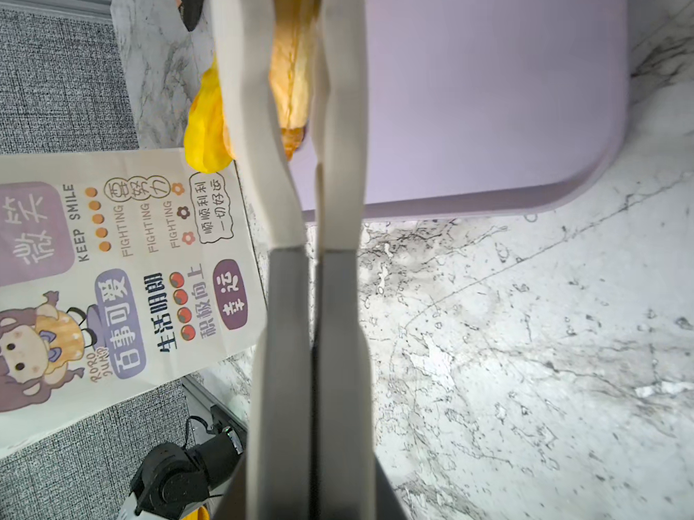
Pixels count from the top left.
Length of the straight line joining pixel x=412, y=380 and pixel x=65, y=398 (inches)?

11.0

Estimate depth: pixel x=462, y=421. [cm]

23.4

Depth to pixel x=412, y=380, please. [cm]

25.8

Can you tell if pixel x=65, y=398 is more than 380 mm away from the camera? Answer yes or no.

no

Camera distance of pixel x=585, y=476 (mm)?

188

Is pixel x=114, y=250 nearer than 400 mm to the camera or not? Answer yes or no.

yes

